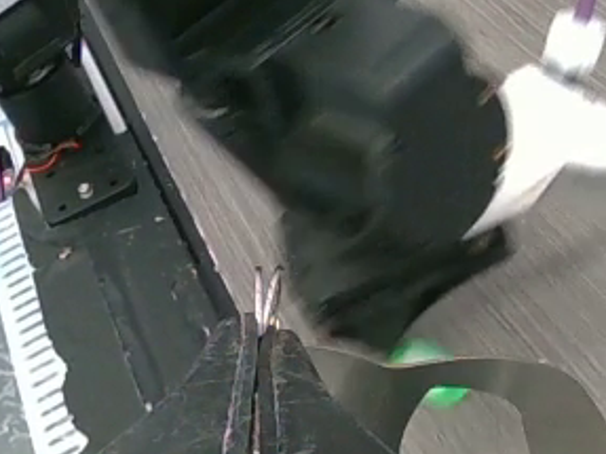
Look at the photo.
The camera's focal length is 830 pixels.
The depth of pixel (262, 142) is 272mm.
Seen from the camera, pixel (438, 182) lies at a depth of 246mm.
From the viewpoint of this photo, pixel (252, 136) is 274mm away.
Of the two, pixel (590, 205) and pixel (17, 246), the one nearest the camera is pixel (590, 205).
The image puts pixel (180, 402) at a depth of 103mm.
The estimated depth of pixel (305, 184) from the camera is 264mm.
